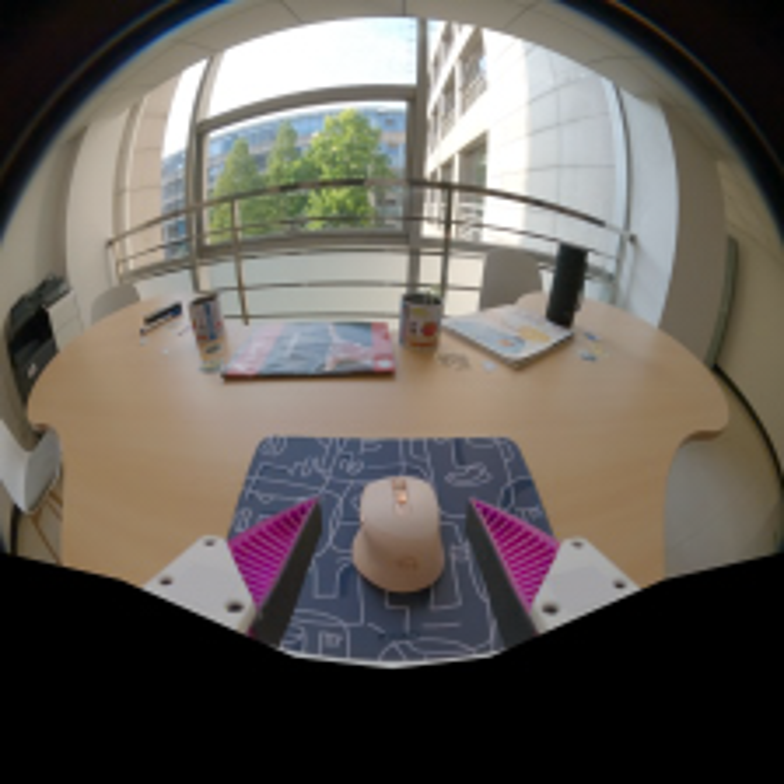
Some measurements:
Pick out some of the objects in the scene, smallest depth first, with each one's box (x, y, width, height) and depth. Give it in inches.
dark blue mouse pad: [228, 438, 325, 224], 7.2 in
beige computer mouse: [354, 476, 90, 116], 7.8 in
printed mug: [399, 294, 45, 52], 19.8 in
red magazine: [220, 322, 176, 56], 20.3 in
printed mug: [189, 294, 39, 77], 20.5 in
white book: [441, 304, 133, 64], 23.6 in
black cylindrical speaker: [546, 245, 42, 84], 25.7 in
white chair: [480, 248, 62, 60], 53.2 in

